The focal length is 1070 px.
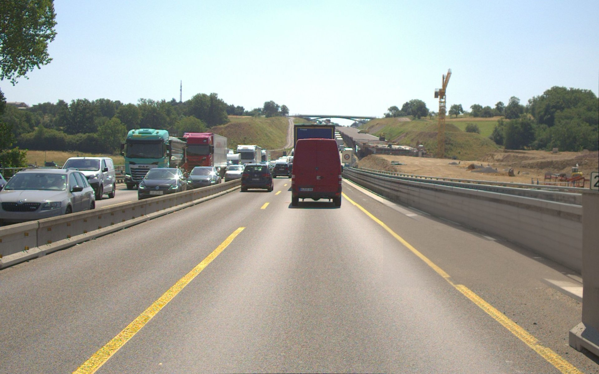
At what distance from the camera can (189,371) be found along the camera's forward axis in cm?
805

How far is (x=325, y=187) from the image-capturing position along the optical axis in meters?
40.6

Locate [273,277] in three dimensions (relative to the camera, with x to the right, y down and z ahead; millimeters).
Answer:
(-341, 1309, 14969)

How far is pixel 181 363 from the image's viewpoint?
841cm

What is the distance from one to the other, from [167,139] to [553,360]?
188 feet

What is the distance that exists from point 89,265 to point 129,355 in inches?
308

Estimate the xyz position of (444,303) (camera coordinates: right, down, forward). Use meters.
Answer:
(1.70, 1.39, 12.38)

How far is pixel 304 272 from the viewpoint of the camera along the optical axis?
51.7ft

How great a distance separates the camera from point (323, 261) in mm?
17501

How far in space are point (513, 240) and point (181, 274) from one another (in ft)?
28.4

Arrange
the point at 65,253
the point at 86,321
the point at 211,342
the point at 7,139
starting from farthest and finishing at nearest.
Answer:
the point at 7,139
the point at 65,253
the point at 86,321
the point at 211,342

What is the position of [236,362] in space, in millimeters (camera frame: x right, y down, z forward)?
(-476, 1400, 8397)

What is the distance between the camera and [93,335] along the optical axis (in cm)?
980

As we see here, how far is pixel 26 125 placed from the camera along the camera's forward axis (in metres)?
77.6

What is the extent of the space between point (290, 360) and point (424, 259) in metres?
9.82

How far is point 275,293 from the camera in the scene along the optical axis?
13.1 meters

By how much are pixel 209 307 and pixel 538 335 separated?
362cm

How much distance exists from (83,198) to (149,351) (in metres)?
16.0

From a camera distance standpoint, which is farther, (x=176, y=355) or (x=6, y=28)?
(x=6, y=28)

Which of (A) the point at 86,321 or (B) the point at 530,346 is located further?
(A) the point at 86,321

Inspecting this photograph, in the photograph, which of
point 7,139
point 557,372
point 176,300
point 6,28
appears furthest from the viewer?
point 6,28

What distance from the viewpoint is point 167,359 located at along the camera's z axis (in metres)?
8.66

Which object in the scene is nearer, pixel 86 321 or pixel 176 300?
pixel 86 321
